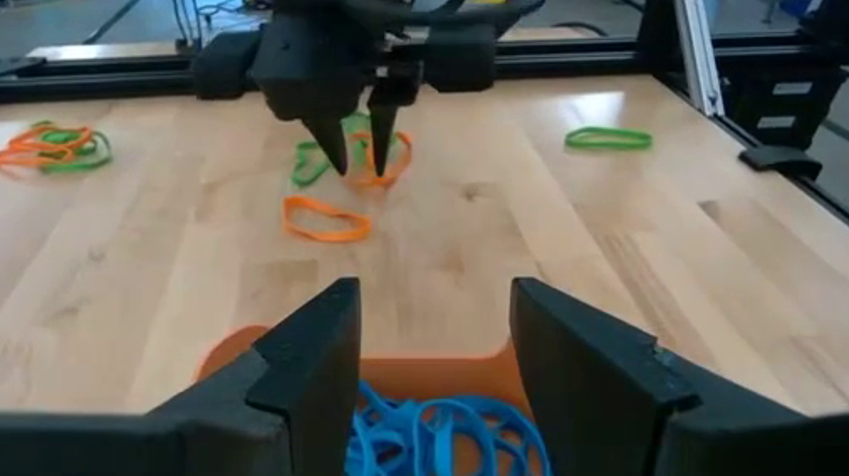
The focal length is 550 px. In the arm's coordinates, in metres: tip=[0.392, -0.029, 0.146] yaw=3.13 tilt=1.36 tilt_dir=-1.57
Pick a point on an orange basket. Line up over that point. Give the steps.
Orange basket: pixel (405, 377)
Going straight down, the gripper lands: below the image
Gap right in the image ≈ -0.006 m
Gap up in the image ≈ 0.084 m
Image right, in the arm's axes = (cos(yaw), sin(yaw)) = (cos(3.13), sin(3.13)) = (-1.000, 0.012)
Image up, in the arm's axes = (-sin(yaw), cos(yaw)) = (-0.012, -1.000)
Move = gap right * image right + gap up * image up = -0.006 * (-1.000, 0.012) + 0.084 * (-0.012, -1.000) = (0.005, -0.084) m
Target = tip + move = (0.392, -0.029) + (0.005, -0.084) = (0.397, -0.113) m
Distance to move = sqrt(0.005^2 + (-0.084)^2) = 0.084 m
Lined up before moving (within 0.02 m)? 0.084 >= 0.02, so no
